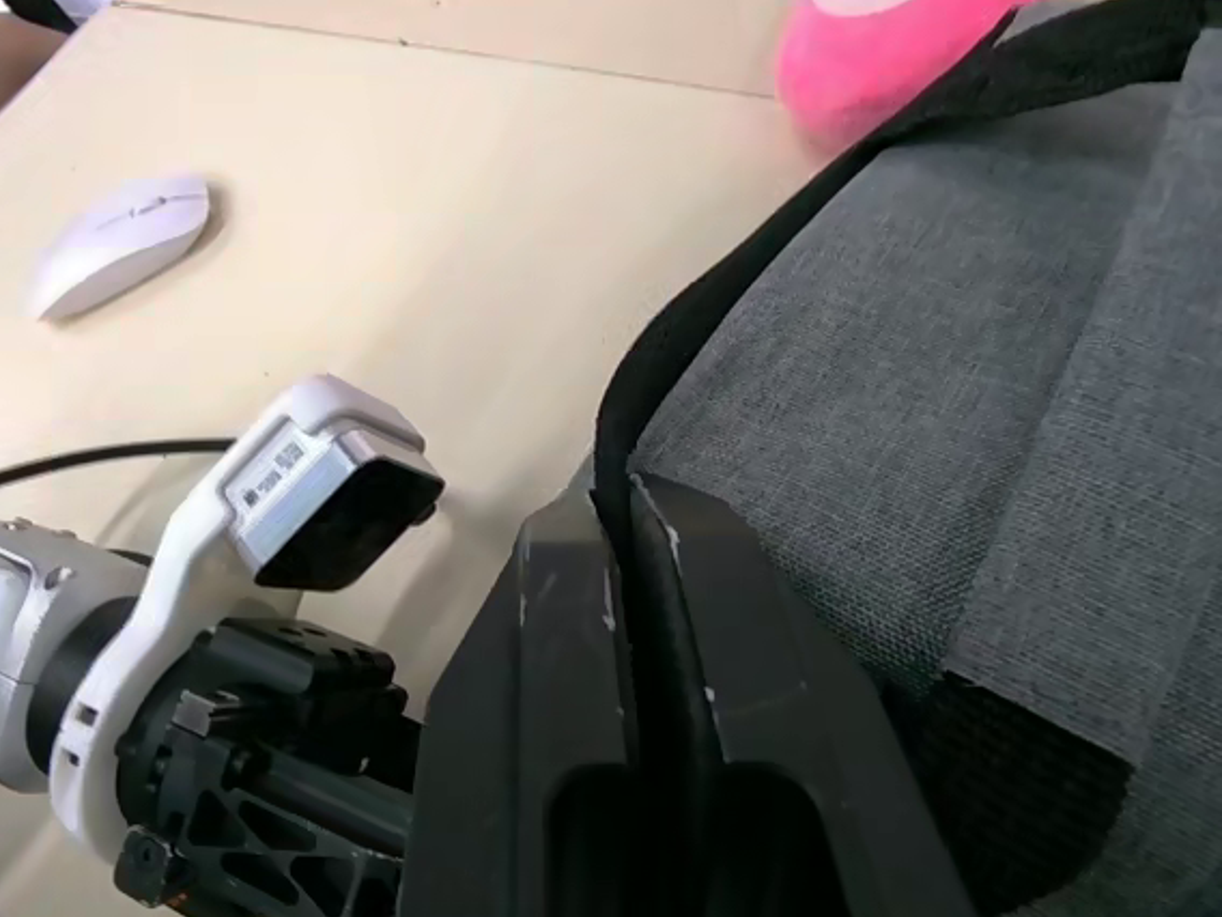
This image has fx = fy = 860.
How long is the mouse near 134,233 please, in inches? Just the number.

4.2

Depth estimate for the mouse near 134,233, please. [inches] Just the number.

16.1

